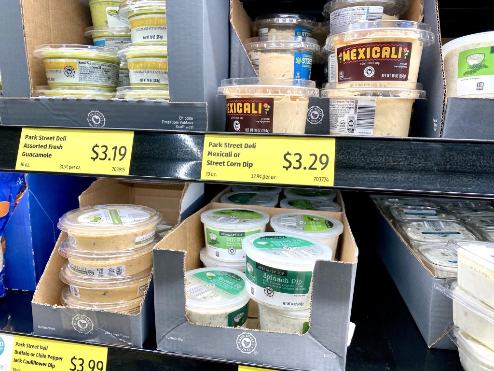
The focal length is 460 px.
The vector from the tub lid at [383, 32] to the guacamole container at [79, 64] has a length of 40 cm.
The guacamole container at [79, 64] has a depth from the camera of 63 cm.
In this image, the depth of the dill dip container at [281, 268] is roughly 51 cm.
